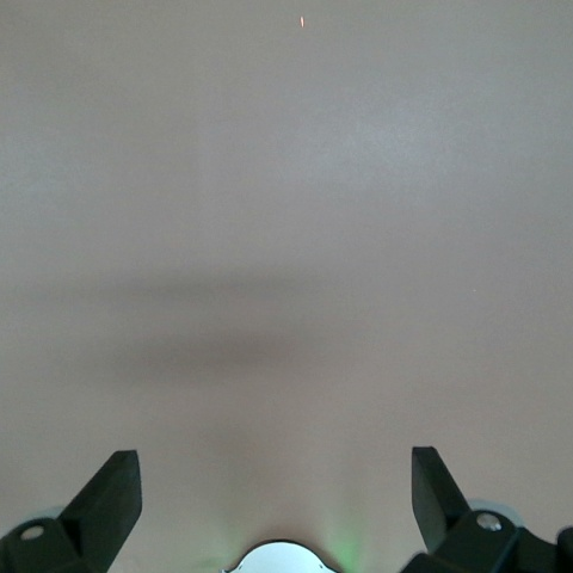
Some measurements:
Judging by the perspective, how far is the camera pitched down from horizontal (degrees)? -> ~79°.
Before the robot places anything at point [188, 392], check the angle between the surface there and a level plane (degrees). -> ~0°.
